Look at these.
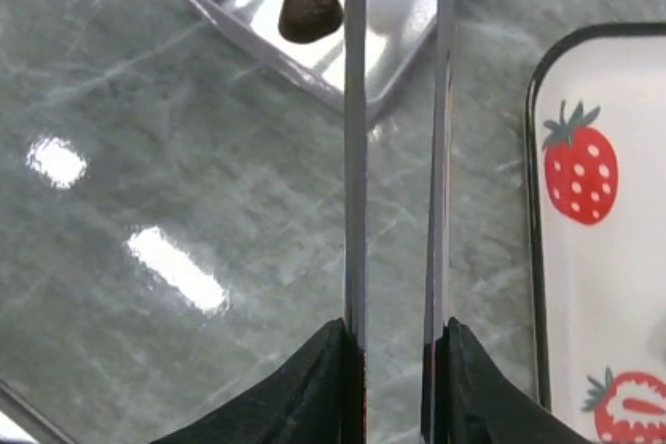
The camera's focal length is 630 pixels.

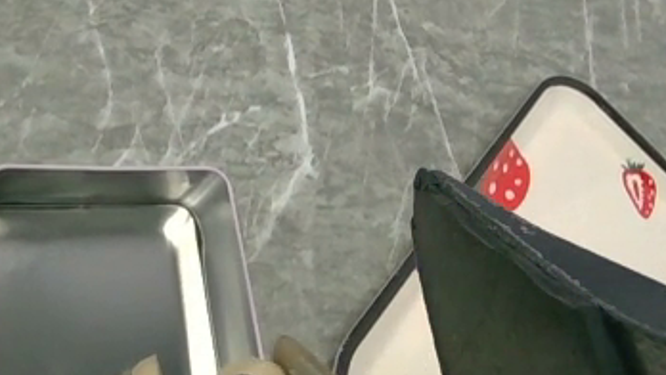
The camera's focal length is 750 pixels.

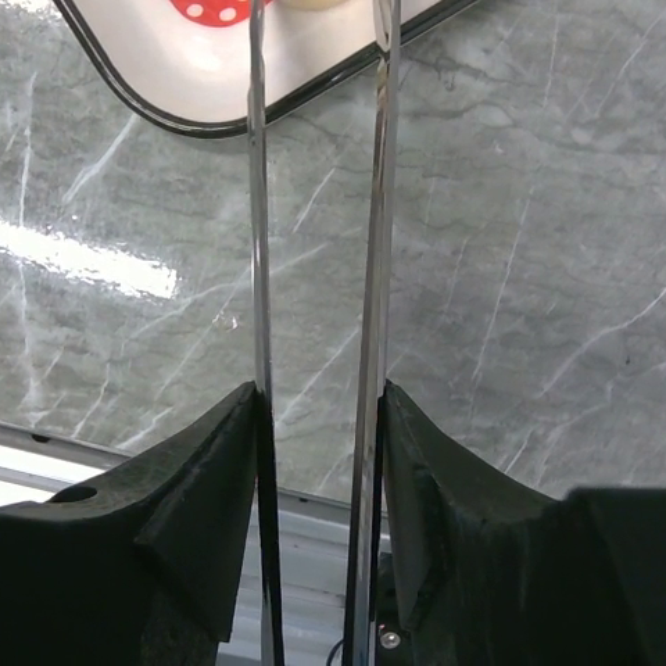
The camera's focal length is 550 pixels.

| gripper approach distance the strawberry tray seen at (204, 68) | 12.9cm. |
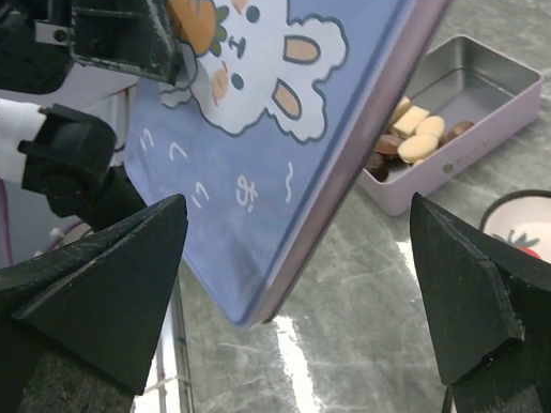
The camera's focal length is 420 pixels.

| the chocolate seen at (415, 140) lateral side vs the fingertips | Right. |
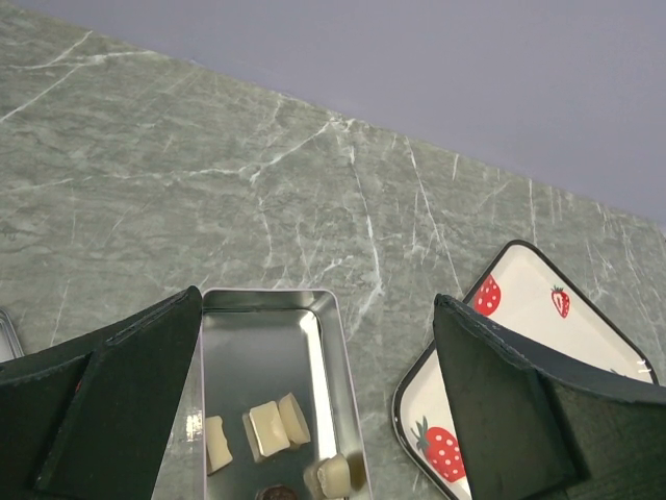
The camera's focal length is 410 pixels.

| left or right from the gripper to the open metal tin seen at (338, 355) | Right. |
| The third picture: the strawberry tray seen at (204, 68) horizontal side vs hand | Left. |
